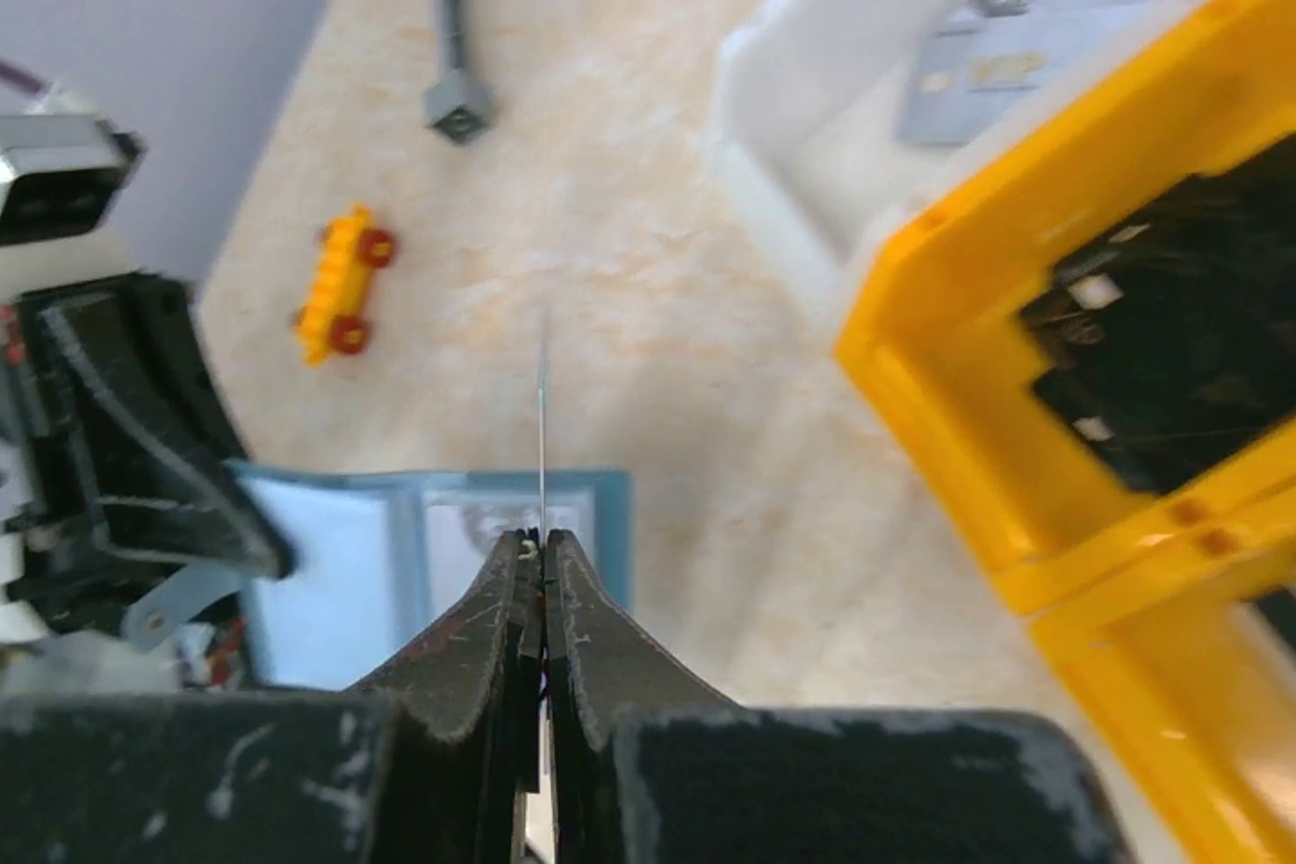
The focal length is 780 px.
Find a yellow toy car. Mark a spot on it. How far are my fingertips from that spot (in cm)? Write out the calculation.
Where the fingertips would meet: pixel (541, 545), depth ≈ 14.9 cm
Yellow toy car: pixel (330, 328), depth ≈ 53.9 cm
Forward = object depth − fingertip depth = 53.9 − 14.9 = 39.0 cm
Right of the fingertips ≈ -15.7 cm
Down from the fingertips ≈ -9.6 cm
Distance = √(forward² + right² + down²) = √(39.0² + (-15.7)² + (-9.6)²) = 43.1 cm
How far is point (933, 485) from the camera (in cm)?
28.1
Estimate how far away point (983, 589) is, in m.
0.295
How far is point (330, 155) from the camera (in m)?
0.628
